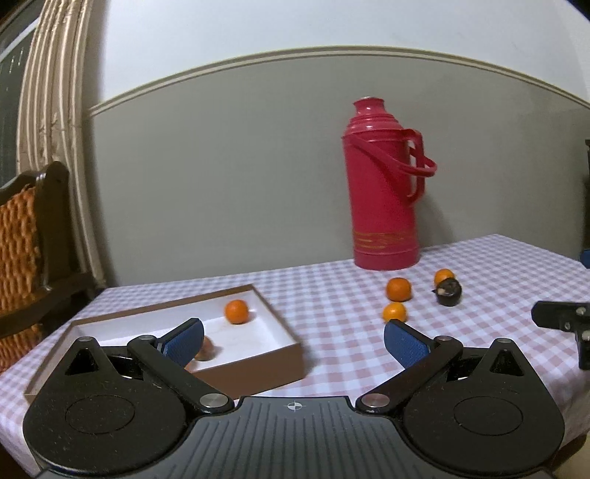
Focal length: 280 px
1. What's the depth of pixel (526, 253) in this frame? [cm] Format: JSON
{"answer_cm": 48.6}
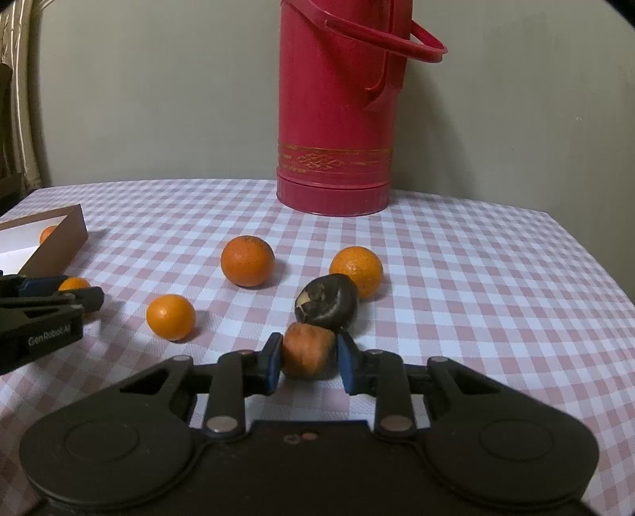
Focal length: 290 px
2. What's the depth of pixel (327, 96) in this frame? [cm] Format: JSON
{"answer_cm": 27.0}
